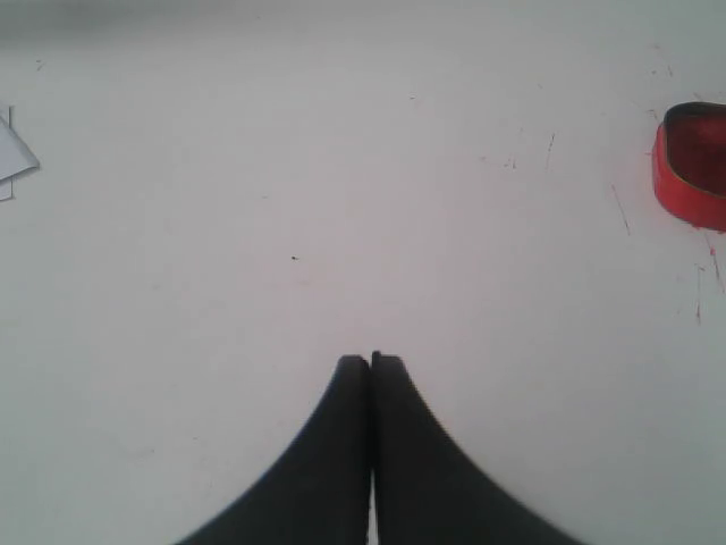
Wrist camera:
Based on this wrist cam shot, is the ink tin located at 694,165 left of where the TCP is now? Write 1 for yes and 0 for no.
0
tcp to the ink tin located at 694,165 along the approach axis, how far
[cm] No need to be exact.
21 cm
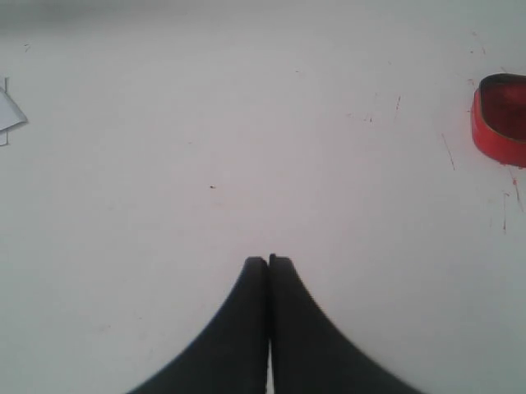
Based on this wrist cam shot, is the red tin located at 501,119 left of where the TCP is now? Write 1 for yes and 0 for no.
0
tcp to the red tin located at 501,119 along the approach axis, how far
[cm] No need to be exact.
22 cm
